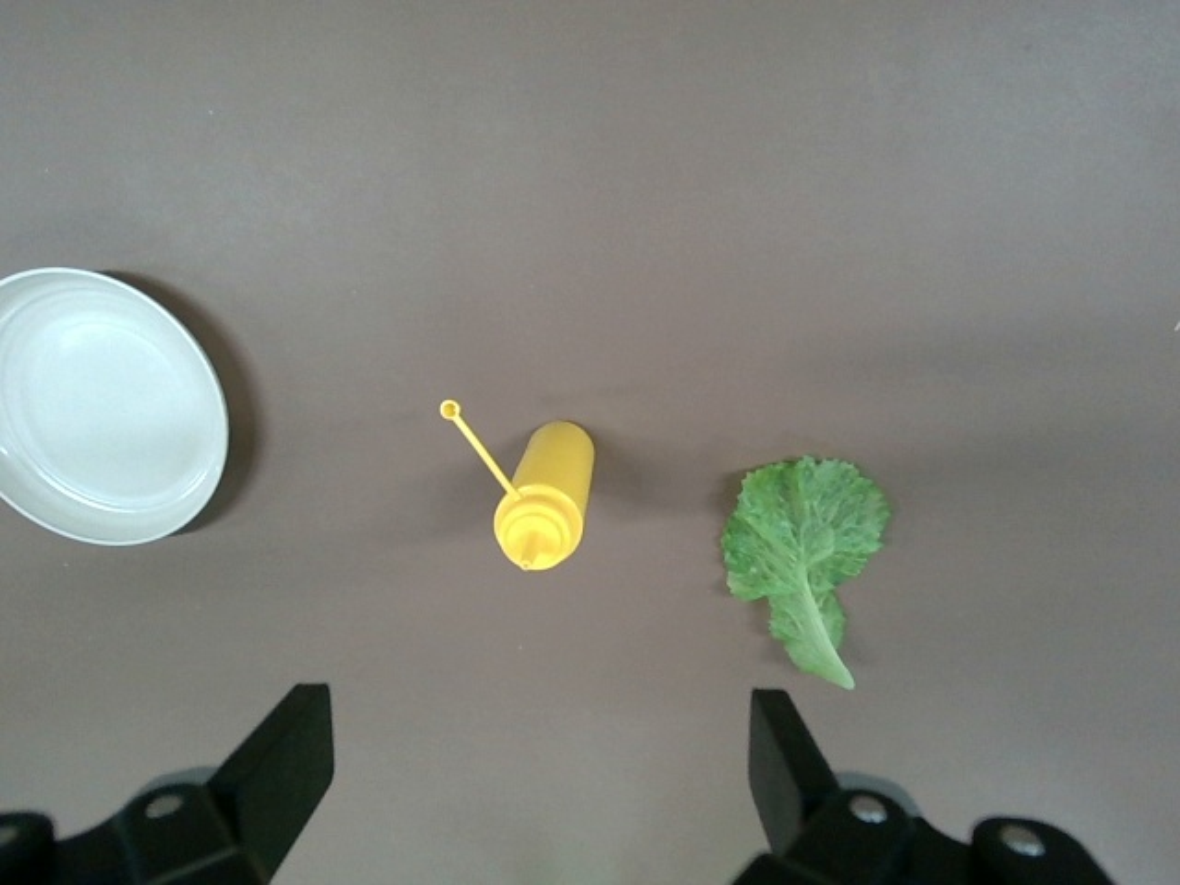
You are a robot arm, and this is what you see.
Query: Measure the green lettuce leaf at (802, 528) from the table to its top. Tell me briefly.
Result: It's 3.4 cm tall.
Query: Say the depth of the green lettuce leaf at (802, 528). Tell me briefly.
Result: I'd say 49.3 cm.
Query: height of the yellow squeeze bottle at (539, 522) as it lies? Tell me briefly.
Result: It stands 15.6 cm high.
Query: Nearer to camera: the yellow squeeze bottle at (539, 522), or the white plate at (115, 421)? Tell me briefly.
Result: The yellow squeeze bottle, it seems.
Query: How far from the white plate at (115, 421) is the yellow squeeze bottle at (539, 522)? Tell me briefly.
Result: About 35.9 cm apart.
